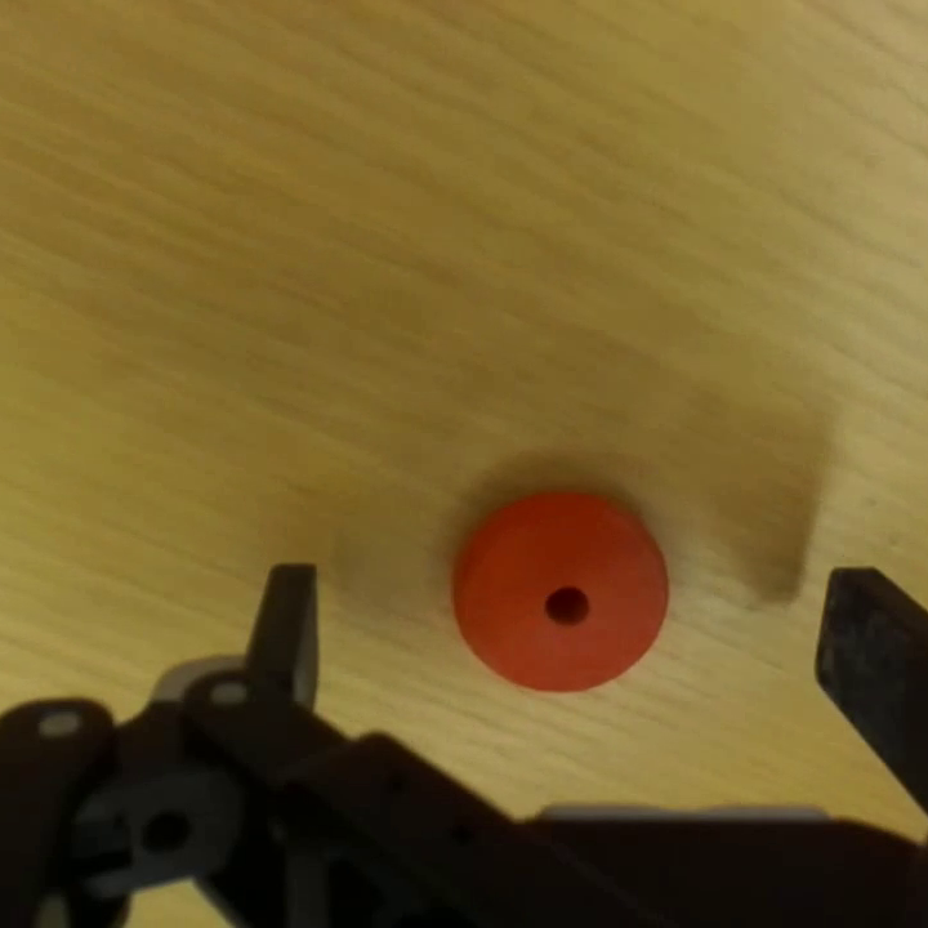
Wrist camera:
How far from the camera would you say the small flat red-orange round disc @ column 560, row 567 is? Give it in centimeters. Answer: 15.9 cm
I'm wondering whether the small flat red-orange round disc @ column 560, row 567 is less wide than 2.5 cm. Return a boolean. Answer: False
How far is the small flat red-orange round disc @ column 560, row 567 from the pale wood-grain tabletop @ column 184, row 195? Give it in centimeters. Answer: 8.5 cm
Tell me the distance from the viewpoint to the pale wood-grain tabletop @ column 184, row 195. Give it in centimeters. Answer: 14.4 cm
